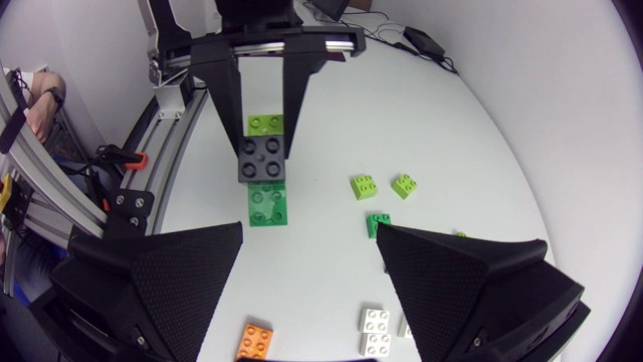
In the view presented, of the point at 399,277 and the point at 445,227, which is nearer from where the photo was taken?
the point at 399,277

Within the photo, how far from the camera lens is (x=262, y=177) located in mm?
147

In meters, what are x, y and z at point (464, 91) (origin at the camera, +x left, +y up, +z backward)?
(-0.572, 0.296, -0.688)

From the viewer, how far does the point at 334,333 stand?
228mm

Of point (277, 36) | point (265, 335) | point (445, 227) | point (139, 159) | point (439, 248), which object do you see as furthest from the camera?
point (445, 227)

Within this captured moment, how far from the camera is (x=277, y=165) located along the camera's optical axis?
0.150 meters

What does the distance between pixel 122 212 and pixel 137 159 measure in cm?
8.8

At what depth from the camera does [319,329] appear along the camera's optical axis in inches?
9.08

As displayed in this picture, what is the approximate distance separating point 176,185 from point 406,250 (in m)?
0.350

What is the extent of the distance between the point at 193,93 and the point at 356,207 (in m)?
0.374

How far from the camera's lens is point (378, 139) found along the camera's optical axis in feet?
1.443

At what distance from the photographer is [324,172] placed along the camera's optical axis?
37.3cm

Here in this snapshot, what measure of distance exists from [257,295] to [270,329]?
47 millimetres

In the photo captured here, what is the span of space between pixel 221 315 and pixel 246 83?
1.551 feet

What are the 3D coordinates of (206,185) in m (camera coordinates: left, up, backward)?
(0.165, -0.025, -0.328)

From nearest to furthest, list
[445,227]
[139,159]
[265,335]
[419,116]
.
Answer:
1. [265,335]
2. [139,159]
3. [445,227]
4. [419,116]

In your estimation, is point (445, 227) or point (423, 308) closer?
point (423, 308)

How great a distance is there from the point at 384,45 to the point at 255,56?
0.520 meters

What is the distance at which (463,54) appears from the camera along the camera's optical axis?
718 mm

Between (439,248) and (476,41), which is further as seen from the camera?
(476,41)

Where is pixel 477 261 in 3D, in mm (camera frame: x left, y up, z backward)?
(-41, -23, -43)

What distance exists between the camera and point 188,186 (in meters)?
0.322

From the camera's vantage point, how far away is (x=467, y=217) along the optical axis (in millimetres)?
354
